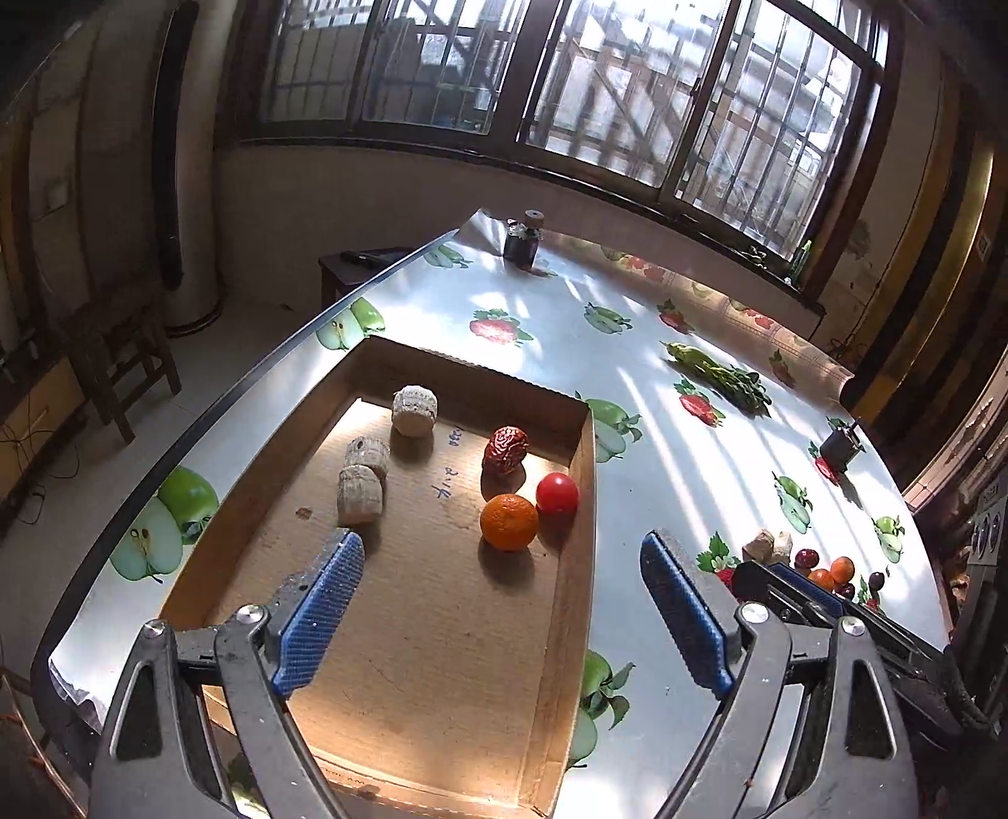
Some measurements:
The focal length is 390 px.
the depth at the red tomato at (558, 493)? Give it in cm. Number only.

26.2

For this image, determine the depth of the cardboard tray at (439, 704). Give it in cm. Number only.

16.4

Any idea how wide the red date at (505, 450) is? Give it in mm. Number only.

29

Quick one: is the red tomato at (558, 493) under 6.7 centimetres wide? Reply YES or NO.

YES.

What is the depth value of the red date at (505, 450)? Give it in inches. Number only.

10.9

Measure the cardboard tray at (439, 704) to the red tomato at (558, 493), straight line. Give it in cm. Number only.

15.8

